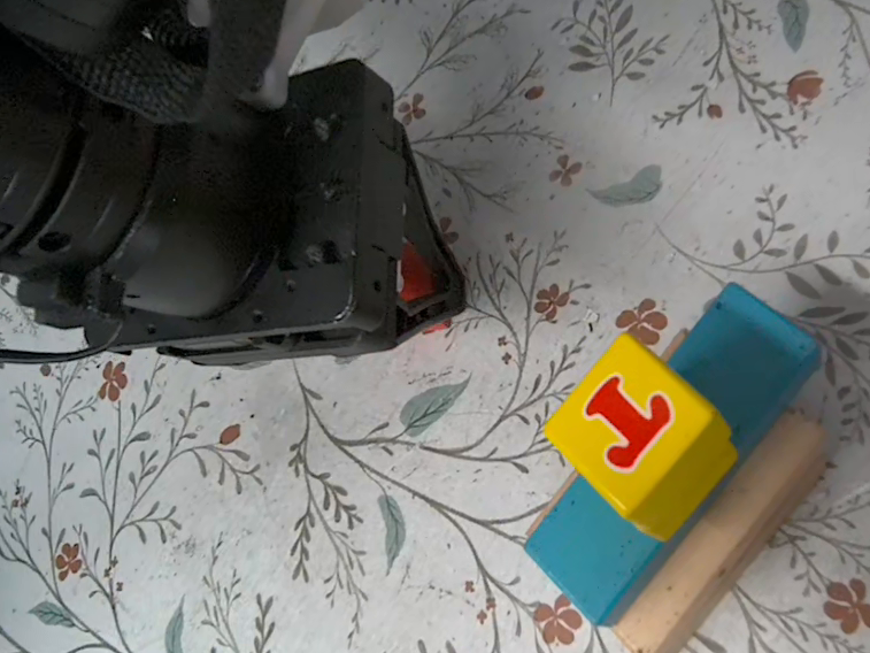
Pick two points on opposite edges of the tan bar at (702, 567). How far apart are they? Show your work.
Physical size ≈ 7.6 cm
Endpoints: (632, 652), (821, 425)
Size in pixels = √((821 − 632)² + (652 − 425)²) = 295 px
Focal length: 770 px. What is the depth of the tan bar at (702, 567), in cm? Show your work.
Distance from the camera = focal length × physical size ÷ size in pixels = 770 × 7.6 ÷ 295 = 19.8 cm
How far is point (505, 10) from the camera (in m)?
0.328
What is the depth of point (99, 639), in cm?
32.4
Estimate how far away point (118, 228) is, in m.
0.167
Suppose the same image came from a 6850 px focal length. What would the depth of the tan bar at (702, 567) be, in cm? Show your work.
Distance from the camera = focal length × physical size ÷ size in pixels = 6850 × 7.6 ÷ 295 = 176.5 cm
